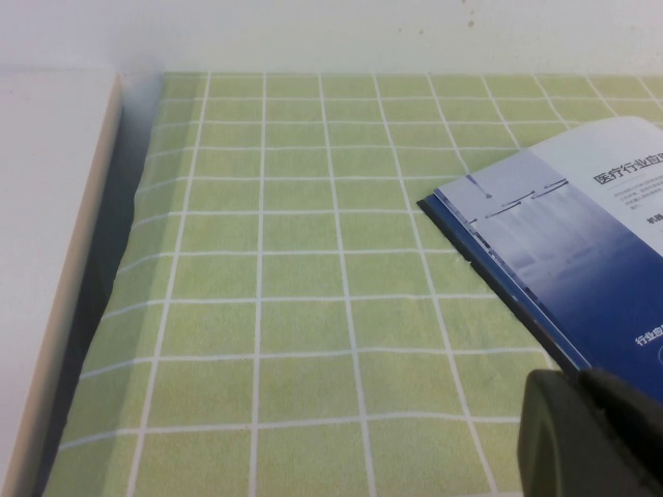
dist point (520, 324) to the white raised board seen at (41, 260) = 11.2in
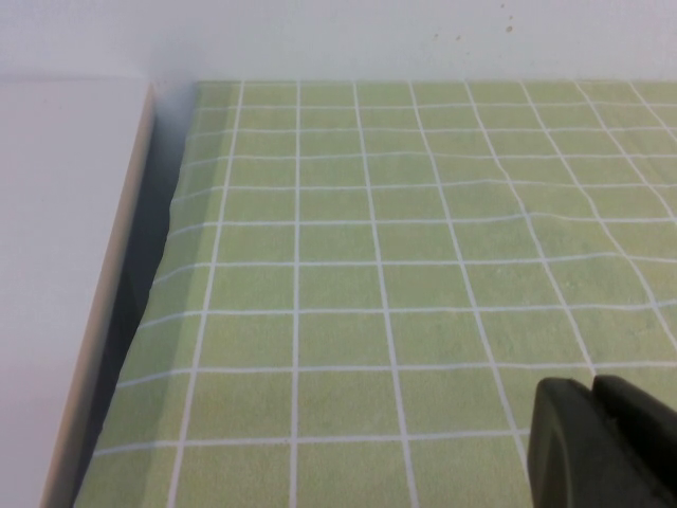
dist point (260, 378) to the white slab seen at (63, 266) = 5.9in
